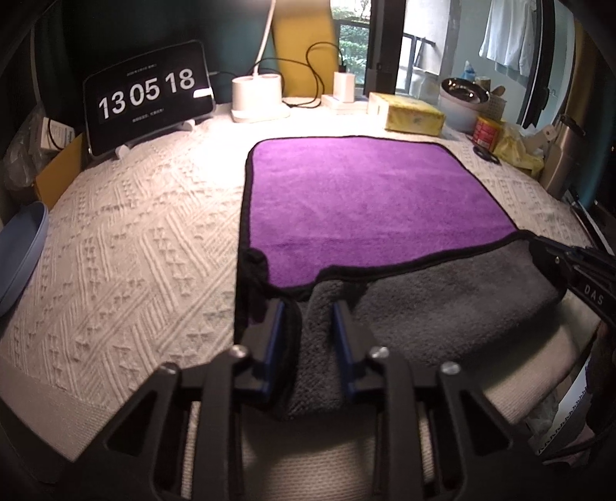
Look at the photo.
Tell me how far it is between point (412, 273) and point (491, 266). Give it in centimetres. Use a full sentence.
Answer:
In the real scene, point (412, 273) and point (491, 266) are separated by 8.2 centimeters, point to point.
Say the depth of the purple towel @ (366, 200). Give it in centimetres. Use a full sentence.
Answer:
The purple towel @ (366, 200) has a depth from the camera of 20.6 centimeters.
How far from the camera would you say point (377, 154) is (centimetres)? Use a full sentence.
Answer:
Along the camera's viewing axis, point (377, 154) is 27.0 centimeters out.
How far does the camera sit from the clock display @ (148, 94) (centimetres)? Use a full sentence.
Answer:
The scene depth at the clock display @ (148, 94) is 28.4 centimeters.
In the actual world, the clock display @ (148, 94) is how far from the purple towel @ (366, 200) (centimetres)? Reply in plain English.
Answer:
Straight-line distance, the clock display @ (148, 94) to the purple towel @ (366, 200): 41.7 centimeters.
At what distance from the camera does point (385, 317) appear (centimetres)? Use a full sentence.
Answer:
In camera coordinates, point (385, 317) has a depth of 12.6 centimeters.
